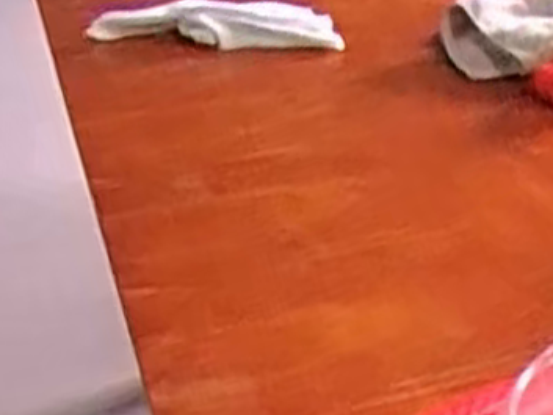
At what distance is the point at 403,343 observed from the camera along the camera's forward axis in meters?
0.734

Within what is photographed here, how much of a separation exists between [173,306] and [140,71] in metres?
0.420

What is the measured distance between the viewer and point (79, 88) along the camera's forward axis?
3.612 ft

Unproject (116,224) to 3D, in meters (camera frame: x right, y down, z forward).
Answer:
(-0.117, 0.013, 0.875)

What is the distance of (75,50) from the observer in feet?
3.726

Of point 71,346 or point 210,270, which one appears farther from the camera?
point 71,346

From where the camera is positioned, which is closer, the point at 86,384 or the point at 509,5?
the point at 509,5

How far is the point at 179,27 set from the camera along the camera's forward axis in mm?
1186

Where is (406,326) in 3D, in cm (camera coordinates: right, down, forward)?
(8.1, 7.5, 75.2)

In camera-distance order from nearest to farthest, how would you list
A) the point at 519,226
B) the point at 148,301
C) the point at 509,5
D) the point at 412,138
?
1. the point at 148,301
2. the point at 519,226
3. the point at 412,138
4. the point at 509,5

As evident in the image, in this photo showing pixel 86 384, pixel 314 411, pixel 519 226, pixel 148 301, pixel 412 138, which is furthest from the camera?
pixel 86 384

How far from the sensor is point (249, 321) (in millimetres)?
749

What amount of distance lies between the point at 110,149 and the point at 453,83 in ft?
1.056

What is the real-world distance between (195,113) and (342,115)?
0.127 meters

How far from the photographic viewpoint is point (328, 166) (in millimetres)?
937

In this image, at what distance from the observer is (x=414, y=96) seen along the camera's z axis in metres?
1.068

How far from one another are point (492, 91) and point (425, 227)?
250 mm

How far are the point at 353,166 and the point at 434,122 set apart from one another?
11.7 centimetres

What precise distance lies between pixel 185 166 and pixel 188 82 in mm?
170

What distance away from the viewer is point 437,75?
110.2 centimetres

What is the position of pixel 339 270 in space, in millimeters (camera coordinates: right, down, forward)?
(42, 42, 798)

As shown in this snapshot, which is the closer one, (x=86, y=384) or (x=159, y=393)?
(x=159, y=393)

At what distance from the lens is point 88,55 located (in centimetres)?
116.2
